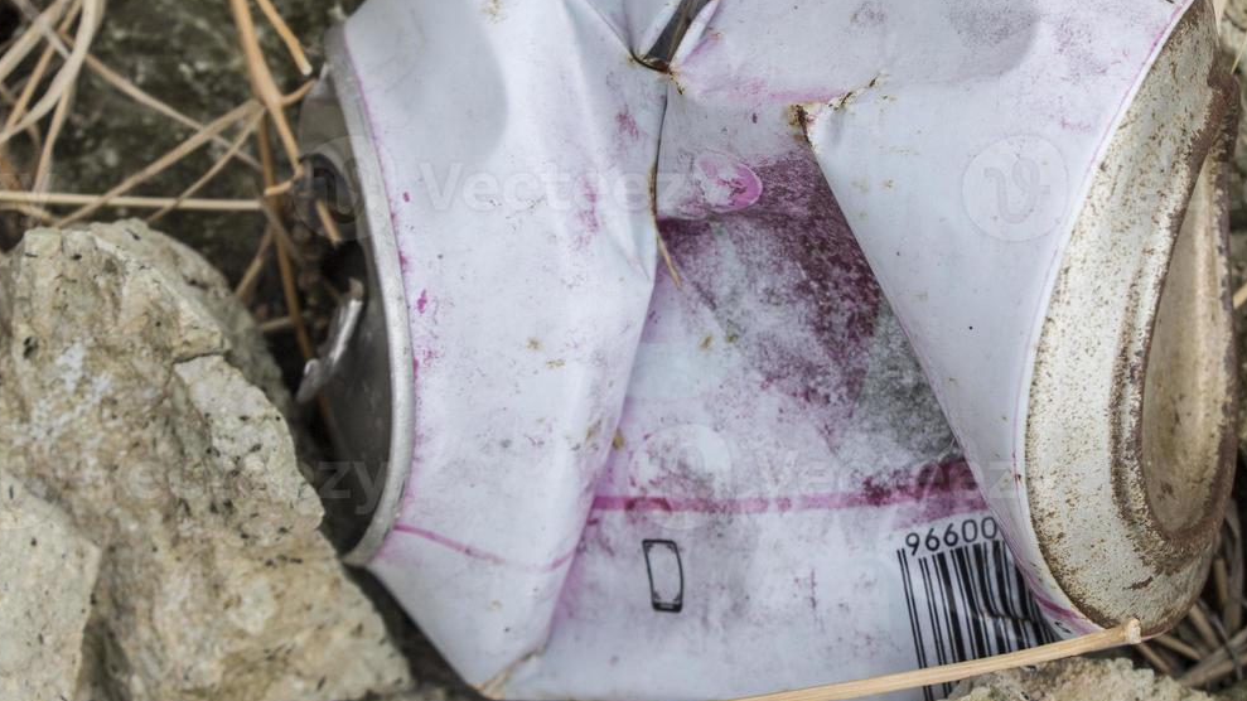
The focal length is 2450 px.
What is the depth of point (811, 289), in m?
0.23
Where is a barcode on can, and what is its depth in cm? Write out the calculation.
Pixel: (966, 596)
Endpoints: (934, 526), (991, 656)
Size in pixels = sqrt((991 - 934)^2 + (656 - 526)^2) = 142 px
Actual size ≈ 1.3 cm
Distance = focal length * actual size / size in pixels = 2450 * 1.3 / 142 = 22.4 cm
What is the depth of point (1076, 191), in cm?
19.8
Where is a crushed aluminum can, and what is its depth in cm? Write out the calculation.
Pixel: (778, 265)
Endpoints: (348, 288), (1223, 242)
Size in pixels = sqrt((1223 - 348)^2 + (288 - 242)^2) = 876 px
Actual size ≈ 7.8 cm
Distance = focal length * actual size / size in pixels = 2450 * 7.8 / 876 = 21.8 cm
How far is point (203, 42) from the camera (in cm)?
25.7
